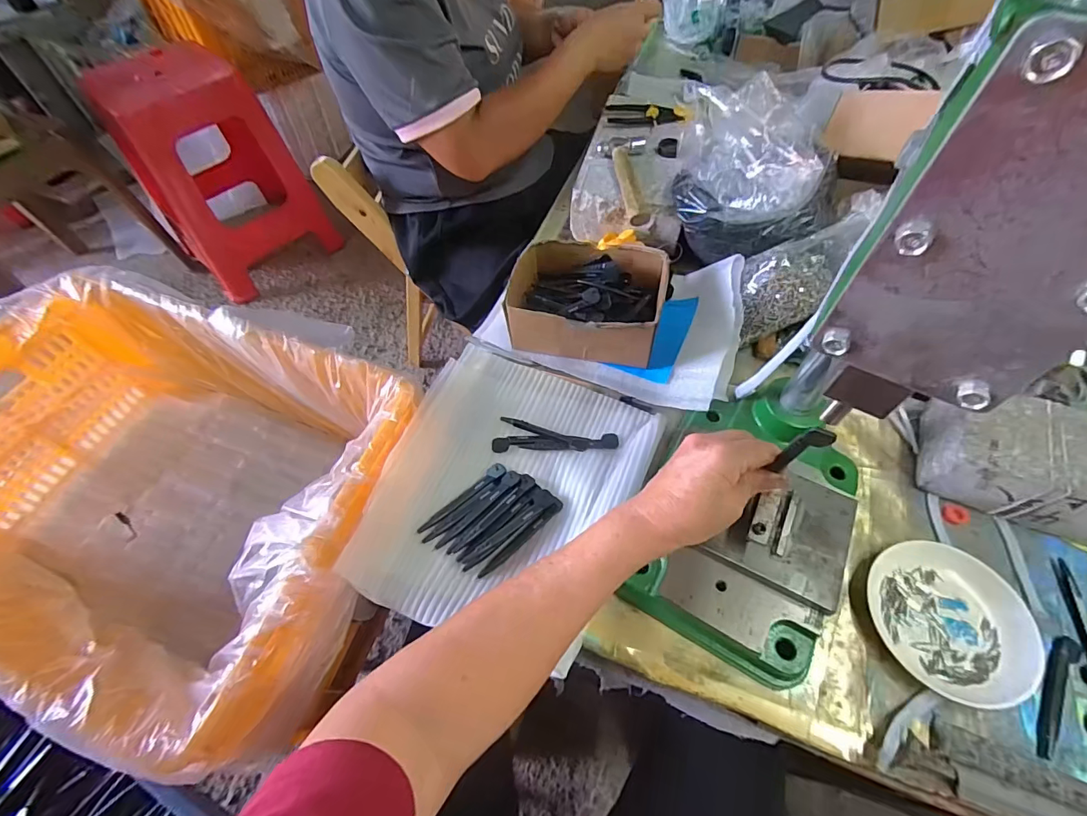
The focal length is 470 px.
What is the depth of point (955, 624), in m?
0.373
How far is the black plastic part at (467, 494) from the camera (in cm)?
45.3
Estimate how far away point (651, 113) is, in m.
0.643
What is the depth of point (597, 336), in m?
0.503
